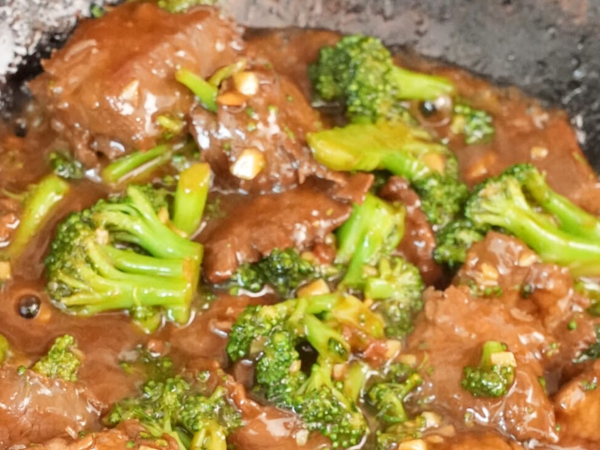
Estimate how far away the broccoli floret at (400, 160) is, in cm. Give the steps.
Edges: (311, 133), (456, 216)
Physical size ≈ 5.4 cm
Apparent size = √((456 - 311)² + (216 - 133)²) = 167 px
Focal length ≈ 1760 px
Distance = focal length · physical size / apparent size = 1760 · 5.4 / 167 = 56.9 cm
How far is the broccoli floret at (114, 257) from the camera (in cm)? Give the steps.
Edges: (47, 257), (202, 257)
Physical size ≈ 4.9 cm
Apparent size = 202 - 47 = 155 px
Distance = focal length · physical size / apparent size = 1760 · 4.9 / 155 = 55.6 cm
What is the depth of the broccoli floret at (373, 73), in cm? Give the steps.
Edges: (309, 70), (453, 91)
Physical size ≈ 5.0 cm
Apparent size = √((453 - 309)² + (91 - 70)²) = 146 px
Distance = focal length · physical size / apparent size = 1760 · 5.0 / 146 = 60.3 cm
